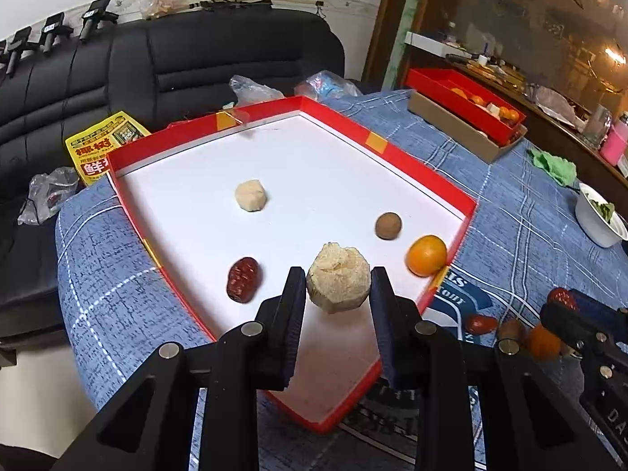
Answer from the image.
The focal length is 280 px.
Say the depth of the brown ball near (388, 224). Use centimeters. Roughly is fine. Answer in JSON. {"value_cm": 22}
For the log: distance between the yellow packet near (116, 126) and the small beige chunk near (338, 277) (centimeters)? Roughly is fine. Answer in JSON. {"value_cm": 87}
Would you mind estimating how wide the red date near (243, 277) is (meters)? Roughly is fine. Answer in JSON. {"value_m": 0.02}
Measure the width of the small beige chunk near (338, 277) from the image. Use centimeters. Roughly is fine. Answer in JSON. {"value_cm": 3}
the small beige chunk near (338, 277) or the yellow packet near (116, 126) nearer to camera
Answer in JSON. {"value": "small beige chunk"}
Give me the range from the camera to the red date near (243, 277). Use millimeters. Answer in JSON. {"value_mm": 158}
